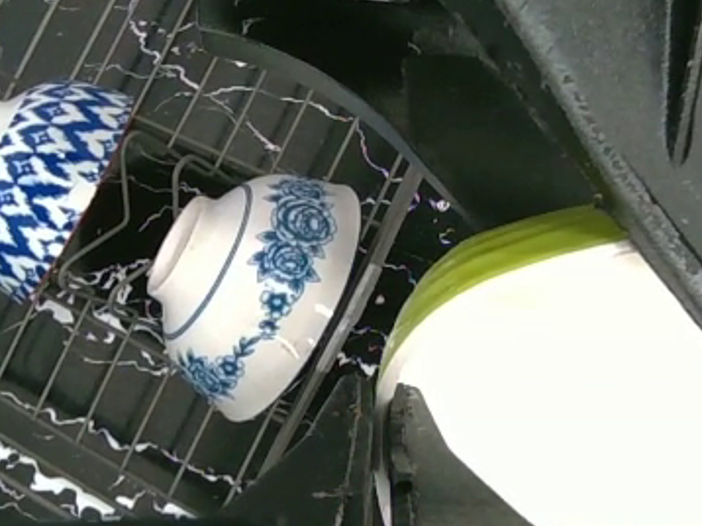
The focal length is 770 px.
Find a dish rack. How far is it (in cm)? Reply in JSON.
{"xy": [48, 407], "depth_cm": 42.8}
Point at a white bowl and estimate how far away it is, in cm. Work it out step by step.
Pixel: (251, 263)
Edge pixels: (192, 383), (302, 179)
Size in pixels = √((302 - 192)² + (383 - 179)²) = 232 px
Real size ≈ 9.6 cm
Depth = focal length · real size / size in pixels = 770 · 9.6 / 232 = 31.9 cm
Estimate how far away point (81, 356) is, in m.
0.43
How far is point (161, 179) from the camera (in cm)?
43.5
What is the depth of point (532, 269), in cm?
12.5
